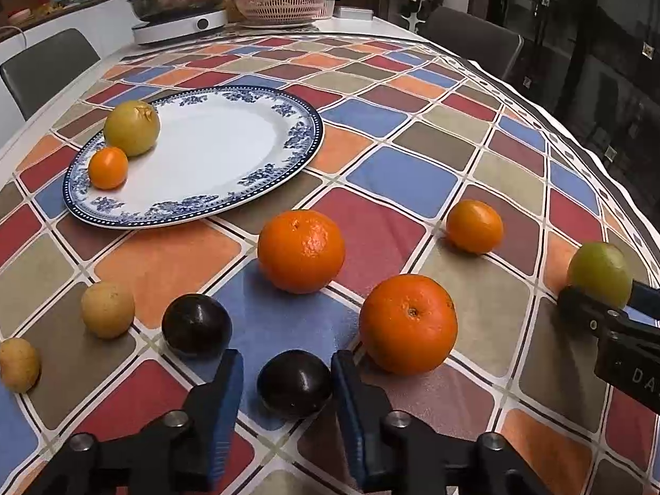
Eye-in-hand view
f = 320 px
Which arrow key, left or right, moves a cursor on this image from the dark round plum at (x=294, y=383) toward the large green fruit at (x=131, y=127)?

left

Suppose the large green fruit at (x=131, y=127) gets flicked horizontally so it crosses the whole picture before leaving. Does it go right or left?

right

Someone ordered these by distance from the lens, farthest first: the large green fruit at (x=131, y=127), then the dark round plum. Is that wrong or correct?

correct

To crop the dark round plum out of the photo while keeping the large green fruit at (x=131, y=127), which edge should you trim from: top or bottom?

bottom

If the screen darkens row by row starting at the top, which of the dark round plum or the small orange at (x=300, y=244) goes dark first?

the small orange

